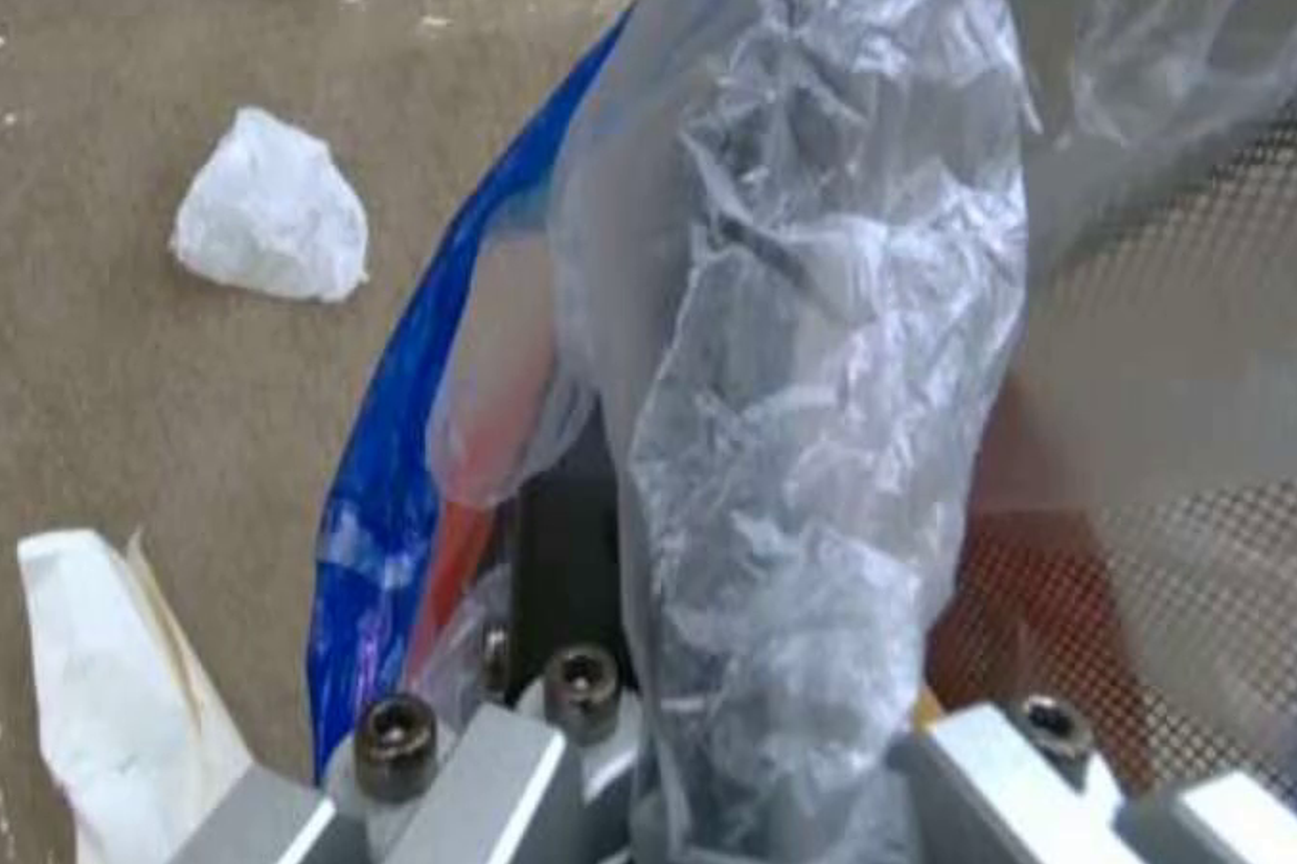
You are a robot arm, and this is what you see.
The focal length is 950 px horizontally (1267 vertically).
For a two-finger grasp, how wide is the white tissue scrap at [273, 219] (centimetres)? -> about 9.8 centimetres
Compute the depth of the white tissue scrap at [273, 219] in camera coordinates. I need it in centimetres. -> about 52.3 centimetres
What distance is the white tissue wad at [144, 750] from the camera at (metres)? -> about 0.383 metres
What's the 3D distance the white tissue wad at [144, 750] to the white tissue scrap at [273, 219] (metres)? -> about 0.235 metres
